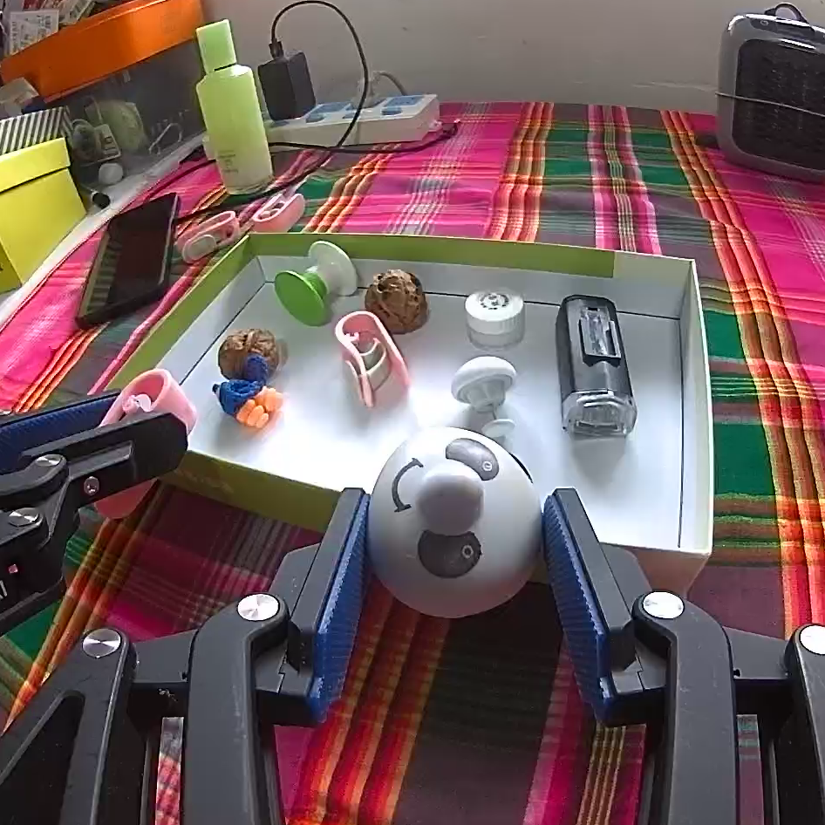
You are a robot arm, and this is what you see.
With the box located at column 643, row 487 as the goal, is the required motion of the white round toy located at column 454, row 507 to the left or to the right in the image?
right
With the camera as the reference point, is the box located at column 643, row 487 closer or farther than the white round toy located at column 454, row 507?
farther
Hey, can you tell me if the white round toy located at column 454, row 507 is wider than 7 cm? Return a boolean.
False
